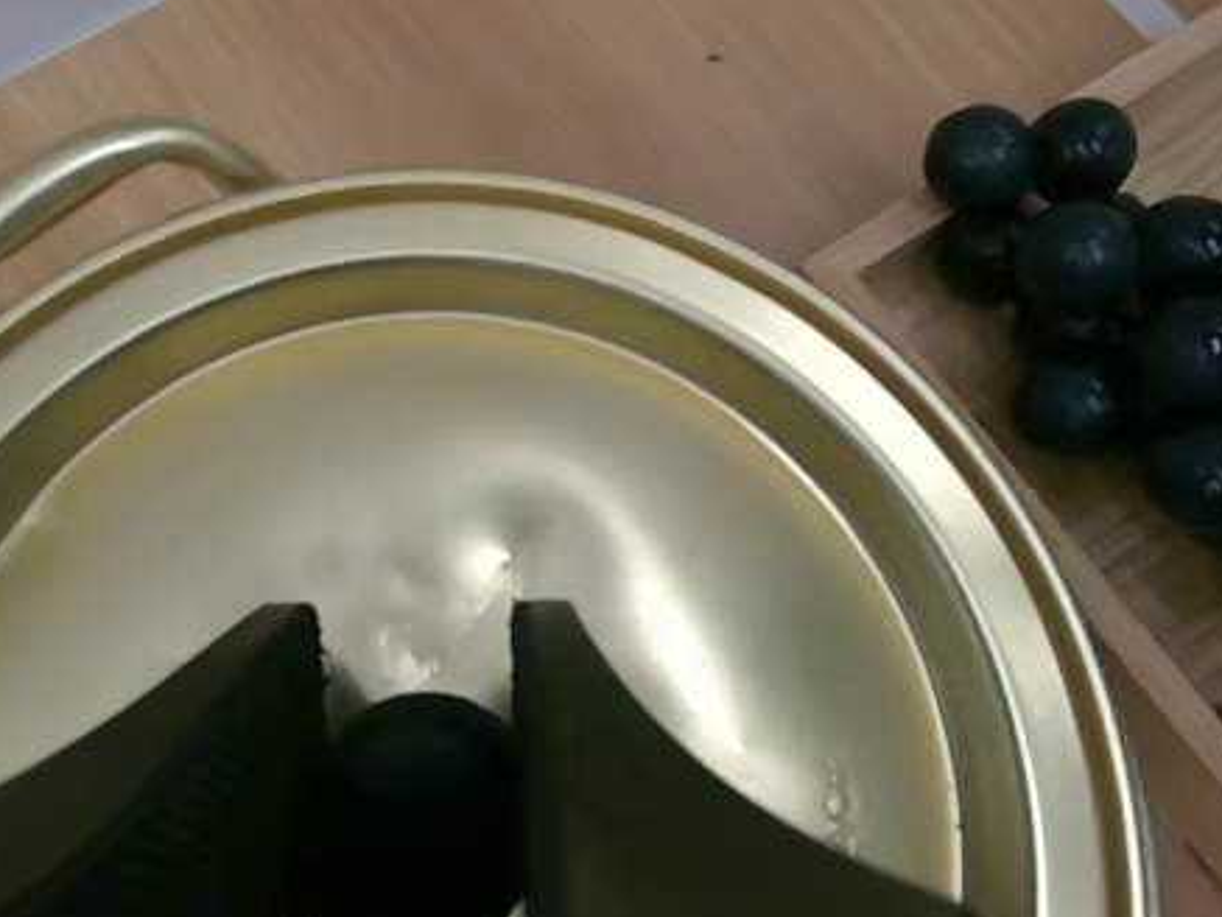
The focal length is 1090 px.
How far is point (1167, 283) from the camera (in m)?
0.198
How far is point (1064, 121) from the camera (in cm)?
21.1
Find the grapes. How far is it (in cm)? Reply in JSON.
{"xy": [1167, 387], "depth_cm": 18.8}
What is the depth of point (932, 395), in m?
0.154
